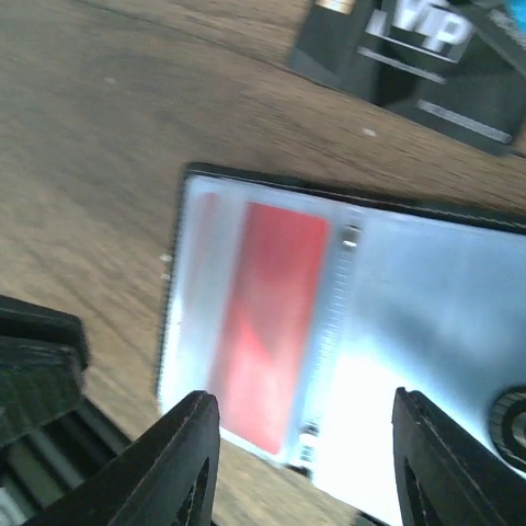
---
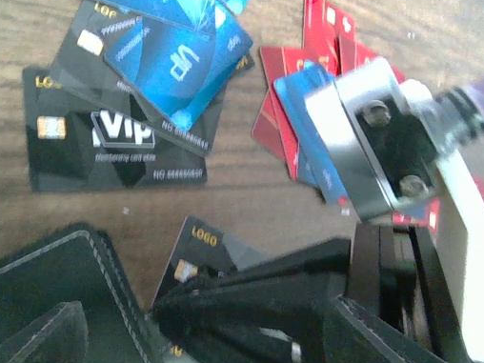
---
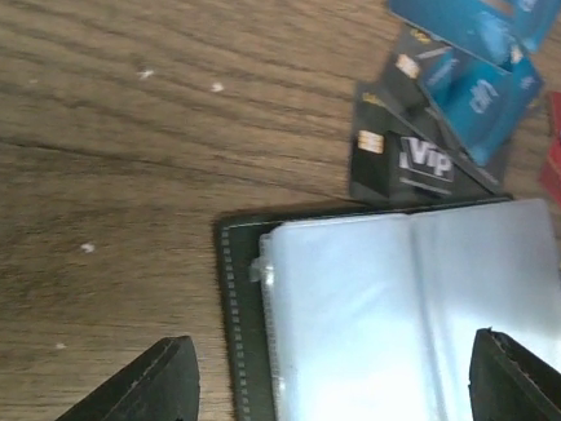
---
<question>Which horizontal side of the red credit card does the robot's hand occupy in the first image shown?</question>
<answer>right</answer>
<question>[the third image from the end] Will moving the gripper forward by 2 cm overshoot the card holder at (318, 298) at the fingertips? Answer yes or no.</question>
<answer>no</answer>
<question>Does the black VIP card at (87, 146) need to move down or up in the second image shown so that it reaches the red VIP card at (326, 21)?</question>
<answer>up</answer>
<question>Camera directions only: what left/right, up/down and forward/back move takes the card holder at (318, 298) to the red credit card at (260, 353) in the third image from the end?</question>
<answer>left 2.0 cm / down 2.1 cm / forward 1.1 cm</answer>
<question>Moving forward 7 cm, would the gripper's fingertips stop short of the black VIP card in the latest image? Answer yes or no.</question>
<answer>yes</answer>
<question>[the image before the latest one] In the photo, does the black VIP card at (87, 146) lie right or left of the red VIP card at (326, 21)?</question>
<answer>left</answer>
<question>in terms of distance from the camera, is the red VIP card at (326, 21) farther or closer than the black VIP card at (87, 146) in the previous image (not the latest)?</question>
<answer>farther</answer>
